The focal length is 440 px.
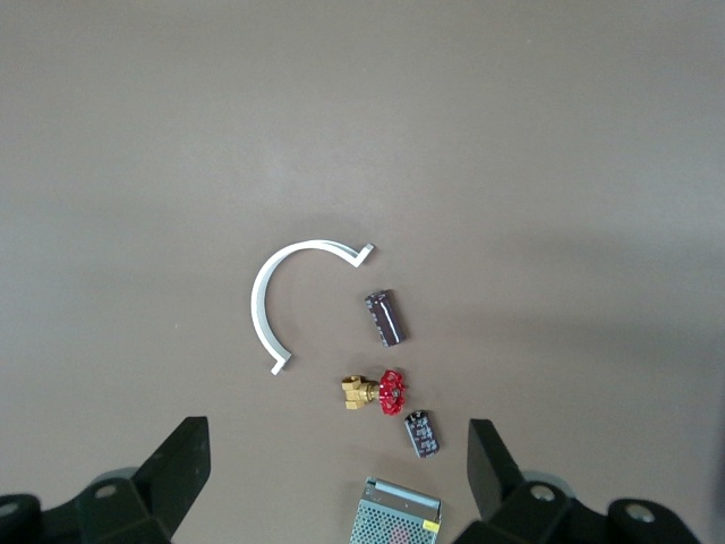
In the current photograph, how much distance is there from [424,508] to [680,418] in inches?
12.20

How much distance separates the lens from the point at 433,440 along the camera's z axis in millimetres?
518

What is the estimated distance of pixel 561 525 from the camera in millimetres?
95

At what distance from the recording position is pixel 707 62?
0.431 metres

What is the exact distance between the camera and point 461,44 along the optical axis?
1.545 feet

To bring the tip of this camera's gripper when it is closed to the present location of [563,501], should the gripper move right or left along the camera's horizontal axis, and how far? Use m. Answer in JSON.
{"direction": "right", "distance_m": 0.056}

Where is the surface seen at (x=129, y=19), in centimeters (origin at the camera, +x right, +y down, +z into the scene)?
(-29.2, -31.8, 53.8)

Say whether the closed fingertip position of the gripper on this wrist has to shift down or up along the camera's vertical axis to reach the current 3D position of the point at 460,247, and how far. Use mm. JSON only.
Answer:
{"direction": "up", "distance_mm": 95}

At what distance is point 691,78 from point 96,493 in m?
0.568

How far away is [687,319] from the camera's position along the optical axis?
0.468m

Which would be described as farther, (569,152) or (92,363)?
(92,363)

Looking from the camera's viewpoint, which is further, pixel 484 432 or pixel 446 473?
pixel 446 473

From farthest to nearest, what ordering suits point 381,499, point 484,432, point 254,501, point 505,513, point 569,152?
point 254,501, point 381,499, point 569,152, point 484,432, point 505,513

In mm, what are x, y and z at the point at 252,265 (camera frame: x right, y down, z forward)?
(-144, -14, 555)

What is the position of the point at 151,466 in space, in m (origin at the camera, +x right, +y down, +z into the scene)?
(-0.058, 0.051, 0.117)

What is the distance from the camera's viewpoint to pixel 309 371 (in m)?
0.561

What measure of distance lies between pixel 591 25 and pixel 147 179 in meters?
0.543

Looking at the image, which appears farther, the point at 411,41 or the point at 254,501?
the point at 254,501

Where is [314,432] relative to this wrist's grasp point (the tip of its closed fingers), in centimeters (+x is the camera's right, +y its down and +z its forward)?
(-5.7, 14.1, 40.8)

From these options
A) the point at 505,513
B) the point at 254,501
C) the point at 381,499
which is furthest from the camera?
the point at 254,501

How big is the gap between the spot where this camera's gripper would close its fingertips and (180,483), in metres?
0.057

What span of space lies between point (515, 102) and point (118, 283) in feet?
1.810

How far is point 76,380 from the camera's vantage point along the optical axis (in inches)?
24.93

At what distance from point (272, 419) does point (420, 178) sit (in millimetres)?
364

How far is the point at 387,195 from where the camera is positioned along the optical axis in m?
0.509

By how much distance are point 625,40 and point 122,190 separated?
0.611 meters

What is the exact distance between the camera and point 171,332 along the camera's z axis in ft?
1.940
